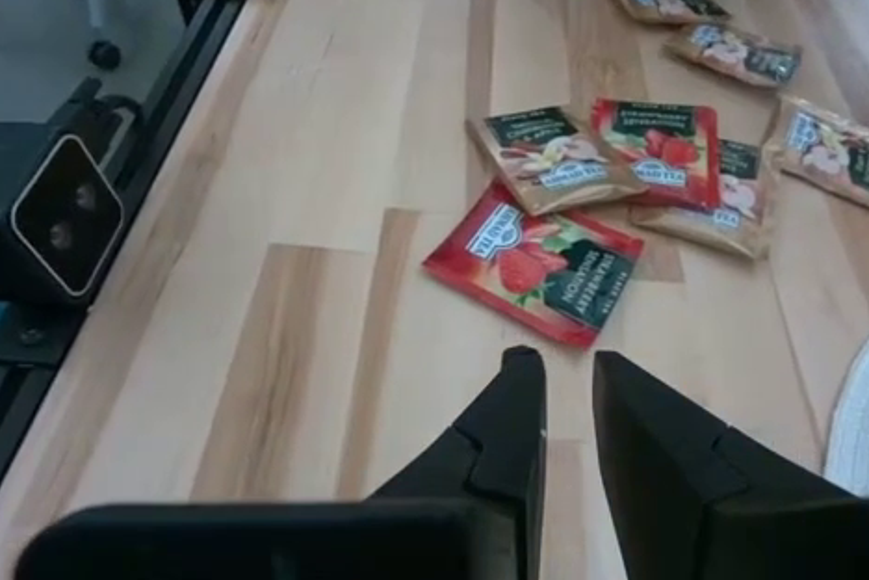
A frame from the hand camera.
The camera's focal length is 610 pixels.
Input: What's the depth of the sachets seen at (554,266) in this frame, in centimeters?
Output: About 25.3 cm
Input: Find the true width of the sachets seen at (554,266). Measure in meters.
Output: About 0.074 m
